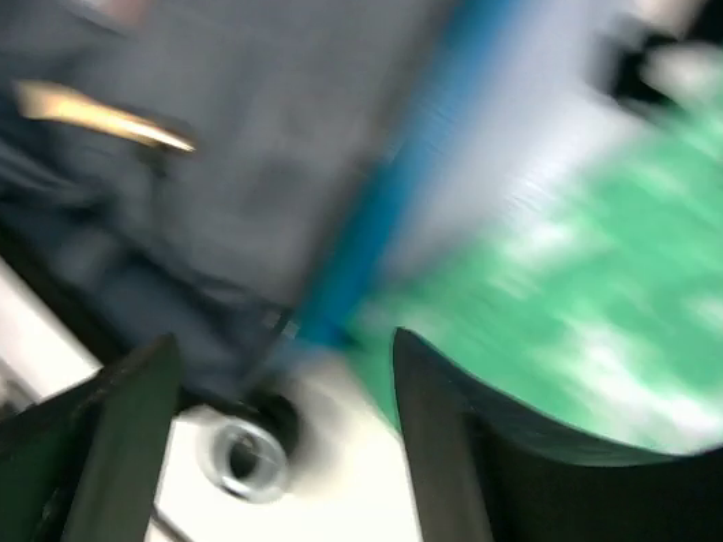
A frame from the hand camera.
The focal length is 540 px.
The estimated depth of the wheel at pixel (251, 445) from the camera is 32.0 centimeters.
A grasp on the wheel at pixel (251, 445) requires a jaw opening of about 5.2 centimeters.
